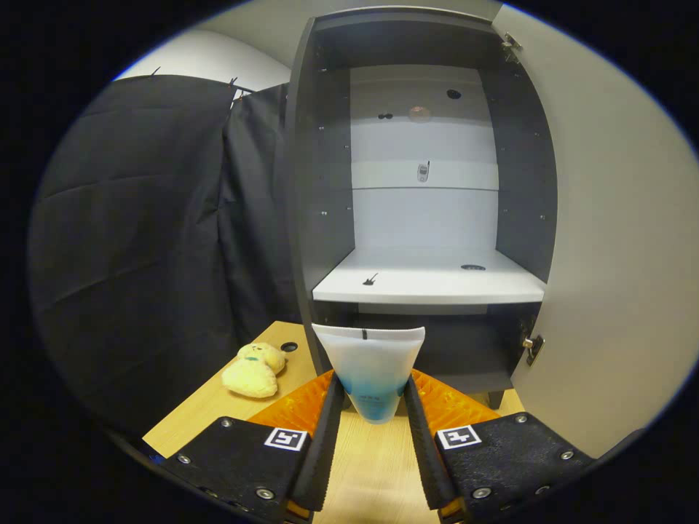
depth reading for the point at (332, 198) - 5 inches
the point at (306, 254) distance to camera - 4 inches
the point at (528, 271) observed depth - 4 inches
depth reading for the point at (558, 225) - 3 inches
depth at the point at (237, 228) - 11 inches
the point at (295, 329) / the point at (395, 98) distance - 10 inches
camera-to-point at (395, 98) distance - 5 inches
